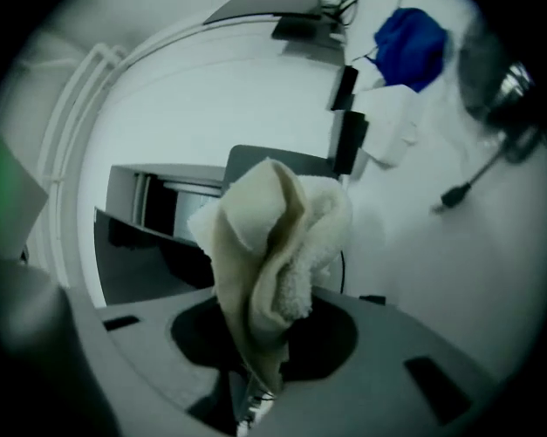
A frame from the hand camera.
**Now find how far pixel (268, 208) is from pixel (295, 100). (Unit: cm) No need to be exact. Just the number.**
46

**Checking: how far is pixel (268, 208) from my camera right now in cm? No need to be exact. Just the number.**
6

**Estimate the camera's range to pixel (186, 139). (Unit: cm) No need to be exact. Just the number.**
34

**What's the range from the camera to pixel (370, 231) in cm? No need to be exact. Just the number.**
16

**Q: distance between pixel (370, 231) and pixel (156, 140) in cm? No need to be exact. Just the number.**
68

**Of pixel (382, 181) and pixel (156, 140), which lies nearer to the camera?**
pixel (382, 181)

